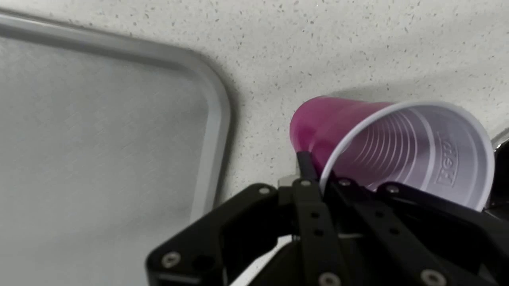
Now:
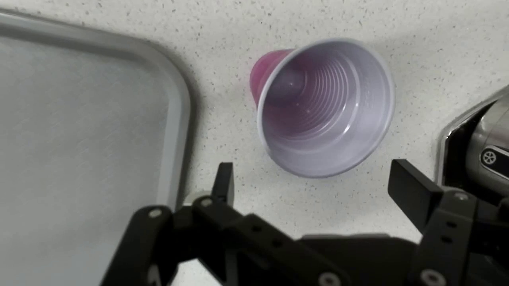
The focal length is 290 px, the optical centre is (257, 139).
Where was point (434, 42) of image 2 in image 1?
[485, 50]
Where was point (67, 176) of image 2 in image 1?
[110, 180]
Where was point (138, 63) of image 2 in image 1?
[181, 72]
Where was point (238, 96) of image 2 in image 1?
[277, 105]
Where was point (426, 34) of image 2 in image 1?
[477, 42]
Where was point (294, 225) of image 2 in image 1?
hidden
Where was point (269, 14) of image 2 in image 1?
[312, 23]
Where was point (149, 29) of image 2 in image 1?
[193, 39]
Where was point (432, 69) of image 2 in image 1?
[481, 79]
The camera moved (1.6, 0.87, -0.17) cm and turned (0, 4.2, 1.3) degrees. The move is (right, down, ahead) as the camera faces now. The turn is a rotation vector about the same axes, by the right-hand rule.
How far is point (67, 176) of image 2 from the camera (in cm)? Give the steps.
Match in image 1: (110, 180)
Lens distortion: small
With the camera's turn undone = (110, 180) rotated by (0, -4.2, -1.3) degrees = (83, 185)
Shift in x = 83 - 67 = 16 px
Pixels from centre = 83 - 257 = -174 px
Depth = (focal length * move right - pixels from centre * move ahead) / shift = (290 * 1.6 - (-174) * (-0.17)) / 16 = (464 - 29.58) / 16 = 434.42 / 16 = 27.2 cm
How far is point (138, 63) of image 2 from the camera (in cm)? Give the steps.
Match in image 1: (181, 72)
Lens distortion: small
With the camera's turn undone = (181, 72) rotated by (0, -4.2, -1.3) degrees = (156, 73)
Shift in x = 156 - 138 = 18 px
Pixels from centre = 156 - 257 = -101 px
Depth = (focal length * move right - pixels from centre * move ahead) / shift = (290 * 1.6 - (-101) * (-0.17)) / 18 = (464 - 17.17) / 18 = 446.83 / 18 = 24.8 cm
